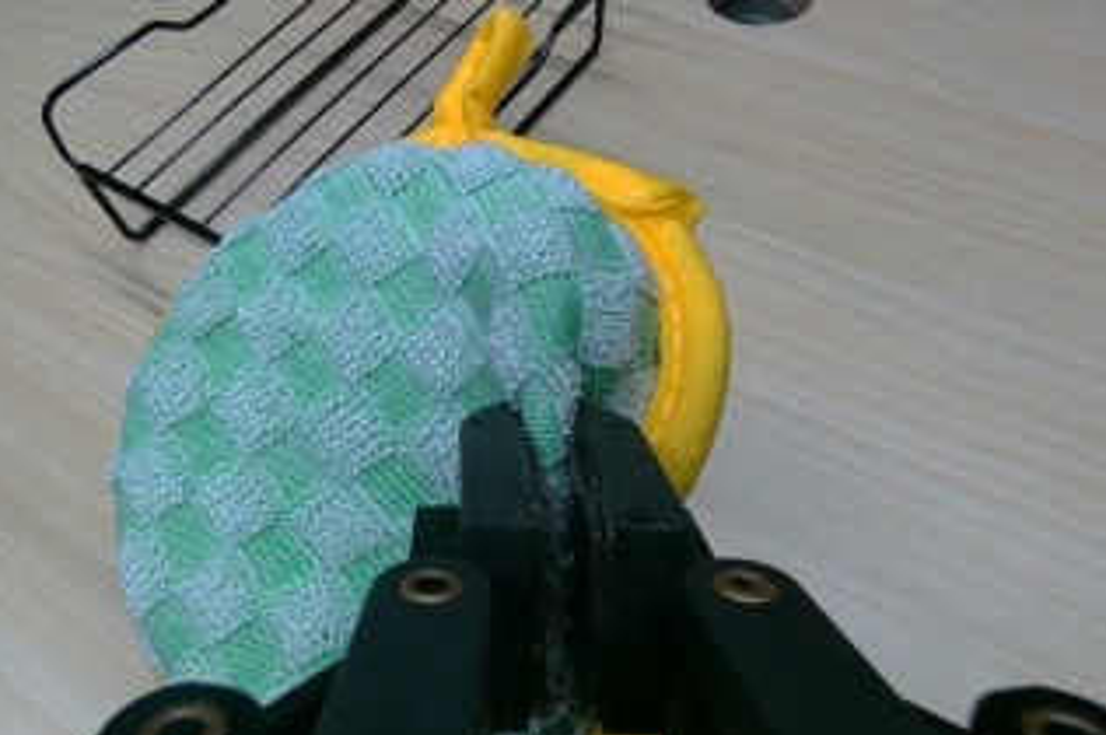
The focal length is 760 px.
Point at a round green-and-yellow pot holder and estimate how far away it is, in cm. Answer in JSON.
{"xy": [379, 435], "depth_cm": 12.0}
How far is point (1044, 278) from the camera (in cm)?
26.4
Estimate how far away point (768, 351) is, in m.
0.261
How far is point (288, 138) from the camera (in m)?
0.338
